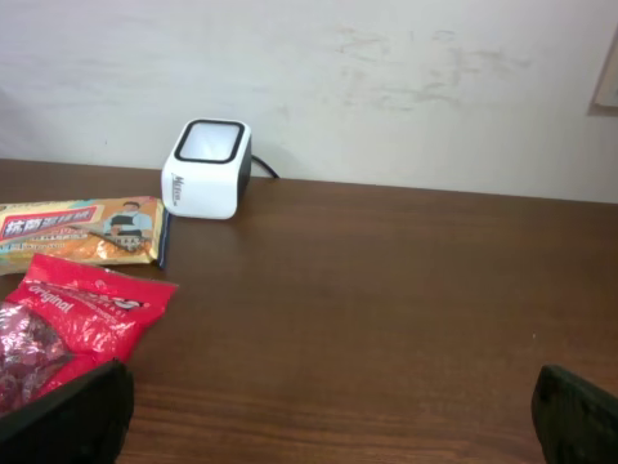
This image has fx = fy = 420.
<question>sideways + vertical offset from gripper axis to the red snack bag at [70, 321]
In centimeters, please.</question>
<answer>left by 17.7 cm, down by 10.1 cm</answer>
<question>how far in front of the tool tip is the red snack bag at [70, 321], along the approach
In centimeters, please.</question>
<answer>15.6 cm</answer>
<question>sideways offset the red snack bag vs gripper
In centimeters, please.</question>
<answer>left by 17.7 cm</answer>
